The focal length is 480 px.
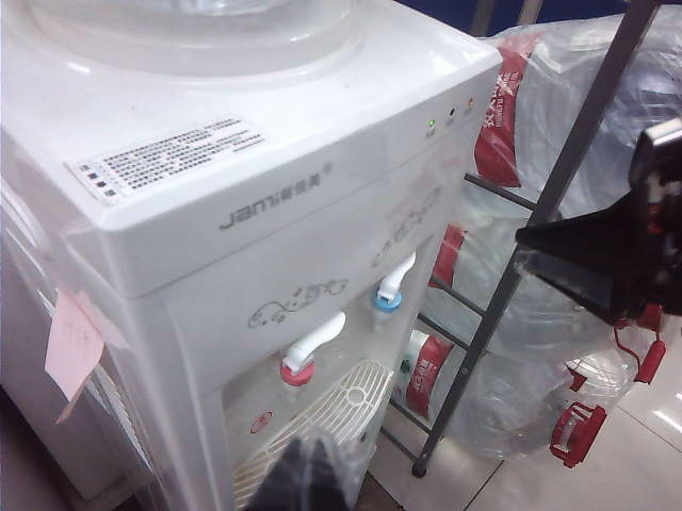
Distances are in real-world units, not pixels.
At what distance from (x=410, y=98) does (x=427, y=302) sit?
0.585 m

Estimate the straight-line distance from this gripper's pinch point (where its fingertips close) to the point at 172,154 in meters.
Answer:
0.160

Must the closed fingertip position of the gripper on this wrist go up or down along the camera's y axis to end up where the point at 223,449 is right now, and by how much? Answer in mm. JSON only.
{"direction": "down", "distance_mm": 101}

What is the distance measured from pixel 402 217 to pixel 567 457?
833 mm

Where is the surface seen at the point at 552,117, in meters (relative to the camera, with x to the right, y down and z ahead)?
(0.226, -0.156, 0.543)

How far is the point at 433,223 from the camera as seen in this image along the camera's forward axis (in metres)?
0.407

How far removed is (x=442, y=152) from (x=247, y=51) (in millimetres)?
154

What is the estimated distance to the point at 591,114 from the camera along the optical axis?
474 millimetres

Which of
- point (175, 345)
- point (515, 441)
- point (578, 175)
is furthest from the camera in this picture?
point (515, 441)

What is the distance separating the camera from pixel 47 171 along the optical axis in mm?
200

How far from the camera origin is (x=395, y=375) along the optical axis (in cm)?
61.1

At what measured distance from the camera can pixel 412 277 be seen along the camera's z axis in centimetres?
47.3

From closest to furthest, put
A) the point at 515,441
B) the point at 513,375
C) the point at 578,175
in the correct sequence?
the point at 578,175 → the point at 513,375 → the point at 515,441

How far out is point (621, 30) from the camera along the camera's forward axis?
422 millimetres

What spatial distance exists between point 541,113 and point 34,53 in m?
0.487

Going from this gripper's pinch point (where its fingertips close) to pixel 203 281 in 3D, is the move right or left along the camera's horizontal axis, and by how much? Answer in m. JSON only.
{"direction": "left", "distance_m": 0.061}

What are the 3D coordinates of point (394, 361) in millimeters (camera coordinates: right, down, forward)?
(54, 125, 580)

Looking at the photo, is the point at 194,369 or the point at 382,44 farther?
the point at 382,44

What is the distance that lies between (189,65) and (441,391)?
85.2cm

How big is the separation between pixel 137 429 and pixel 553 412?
31.25 inches

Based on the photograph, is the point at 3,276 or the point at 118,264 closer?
the point at 118,264

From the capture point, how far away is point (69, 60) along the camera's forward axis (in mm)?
256

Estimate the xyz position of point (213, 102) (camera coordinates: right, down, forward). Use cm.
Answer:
(-6.9, -7.9, 24.7)

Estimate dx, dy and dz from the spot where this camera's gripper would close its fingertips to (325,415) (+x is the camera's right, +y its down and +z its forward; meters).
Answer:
(-0.018, 0.139, 0.446)

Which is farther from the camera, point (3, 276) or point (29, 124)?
point (3, 276)

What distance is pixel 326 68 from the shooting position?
29.0 cm

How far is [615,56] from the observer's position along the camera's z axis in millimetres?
436
